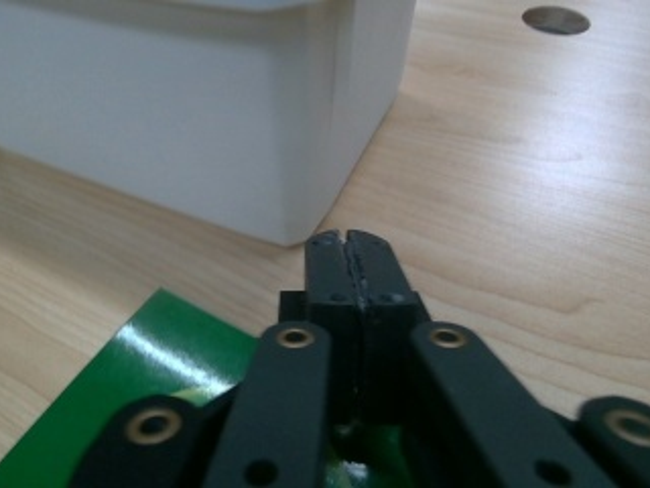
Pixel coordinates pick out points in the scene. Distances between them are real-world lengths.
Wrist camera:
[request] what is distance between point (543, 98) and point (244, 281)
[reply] 0.224 metres
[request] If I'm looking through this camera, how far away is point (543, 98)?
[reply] 0.285 metres
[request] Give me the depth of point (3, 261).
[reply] 0.205 metres
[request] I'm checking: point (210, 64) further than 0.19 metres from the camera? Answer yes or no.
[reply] no
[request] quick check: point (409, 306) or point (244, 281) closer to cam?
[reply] point (409, 306)
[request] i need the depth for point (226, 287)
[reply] 0.196 metres
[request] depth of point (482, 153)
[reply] 0.252 metres
